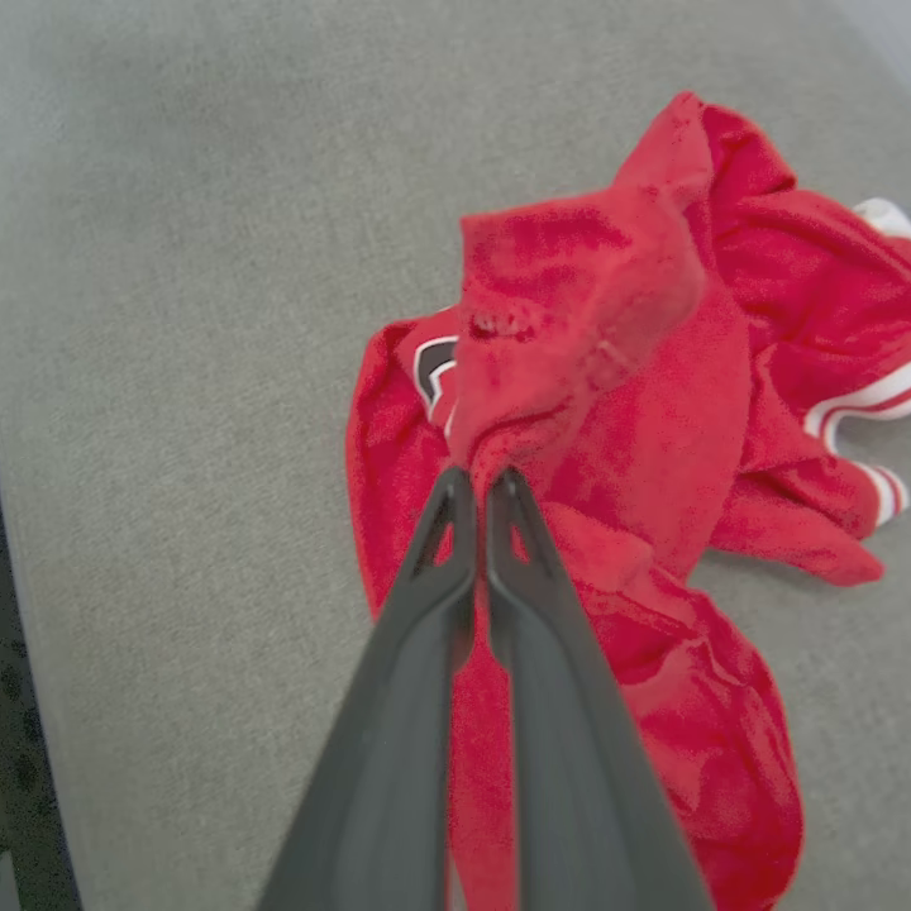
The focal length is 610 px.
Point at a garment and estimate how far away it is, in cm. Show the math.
Pixel: (814, 339)
Edges: (361, 374), (878, 563)
Span in pixels = √((878 - 361)² + (563 - 374)²) = 550 px
True span ≈ 20.1 cm
Depth = focal length · true span / span in pixels = 610 · 20.1 / 550 = 22.3 cm
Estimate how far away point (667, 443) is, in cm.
19.7
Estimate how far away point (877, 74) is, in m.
0.35
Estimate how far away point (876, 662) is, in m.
0.22
